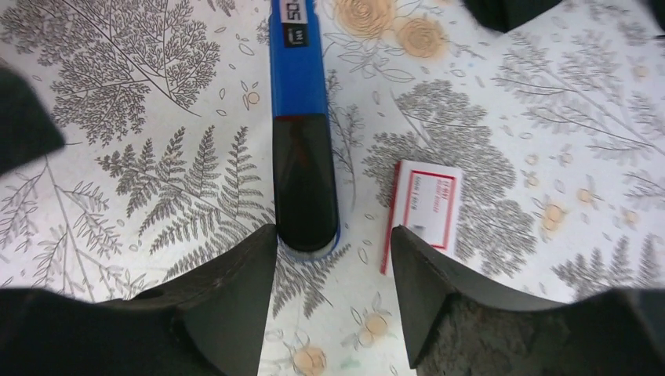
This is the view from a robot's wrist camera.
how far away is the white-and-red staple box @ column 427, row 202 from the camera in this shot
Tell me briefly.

Close to 196 mm.

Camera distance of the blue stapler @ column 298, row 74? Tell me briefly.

165 mm, roughly.

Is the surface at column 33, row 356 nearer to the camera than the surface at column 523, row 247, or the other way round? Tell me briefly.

The surface at column 33, row 356 is closer to the camera.

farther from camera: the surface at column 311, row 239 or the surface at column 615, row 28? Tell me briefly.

The surface at column 615, row 28 is the more distant one.

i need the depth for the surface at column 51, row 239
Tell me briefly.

Estimated at 193 mm.

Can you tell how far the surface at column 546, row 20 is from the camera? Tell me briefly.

I'd say 226 mm.

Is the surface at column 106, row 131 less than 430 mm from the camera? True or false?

True.

